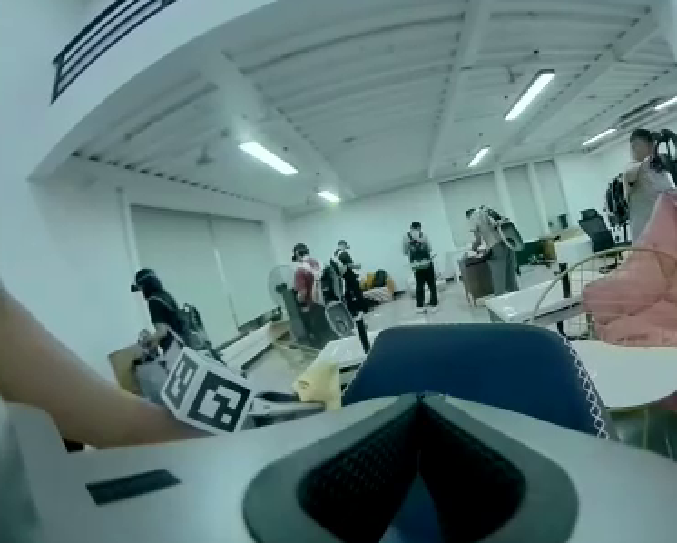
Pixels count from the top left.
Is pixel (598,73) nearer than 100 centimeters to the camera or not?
Nope

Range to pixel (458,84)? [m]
2.210 meters.

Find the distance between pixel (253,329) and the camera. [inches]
200.1 inches, roughly.

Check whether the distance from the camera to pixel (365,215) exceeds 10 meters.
Nope

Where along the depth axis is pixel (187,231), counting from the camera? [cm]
Roughly 414.7 centimeters from the viewpoint.

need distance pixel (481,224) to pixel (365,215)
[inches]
Somewhere around 95.1 inches.

